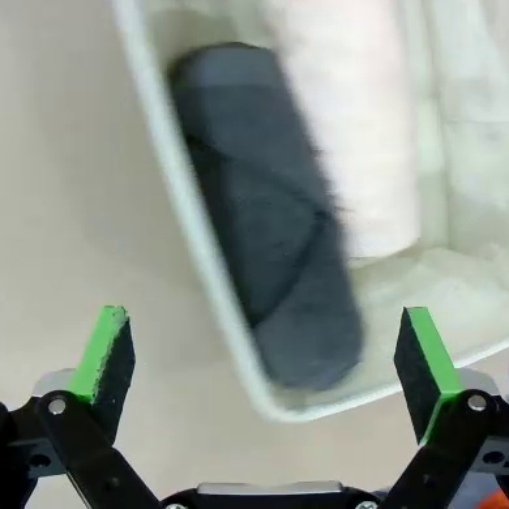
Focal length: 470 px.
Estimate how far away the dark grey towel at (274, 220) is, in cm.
27.4
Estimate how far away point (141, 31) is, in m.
0.189
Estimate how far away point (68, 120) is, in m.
0.307
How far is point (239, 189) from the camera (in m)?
0.251
